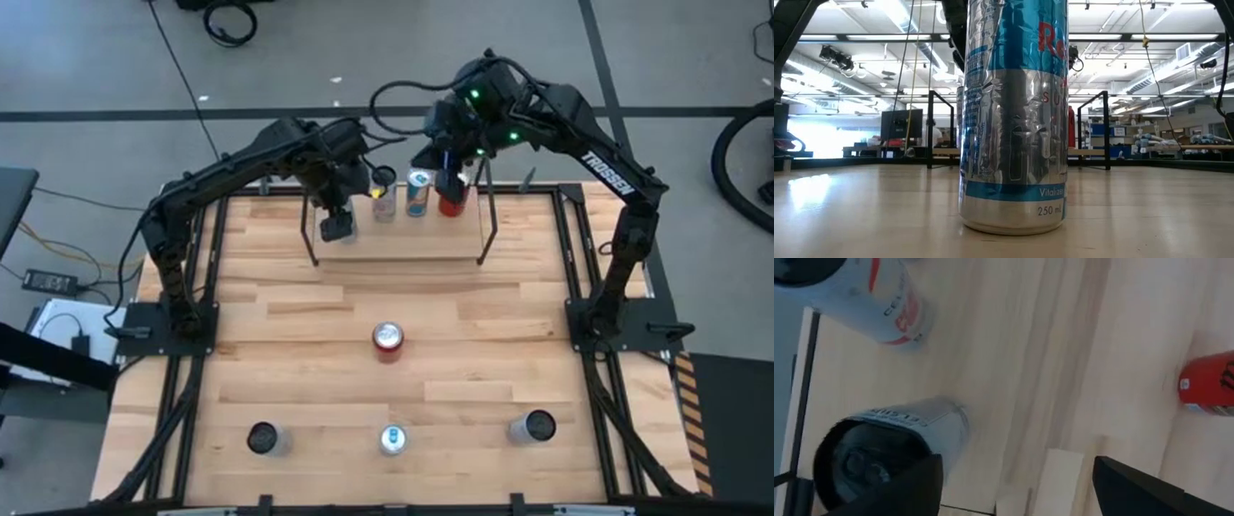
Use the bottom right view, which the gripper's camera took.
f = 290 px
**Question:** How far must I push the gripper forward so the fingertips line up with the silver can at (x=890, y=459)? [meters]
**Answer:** 0.012 meters

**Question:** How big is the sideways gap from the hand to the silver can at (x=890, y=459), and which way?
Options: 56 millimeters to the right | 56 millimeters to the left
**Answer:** 56 millimeters to the left

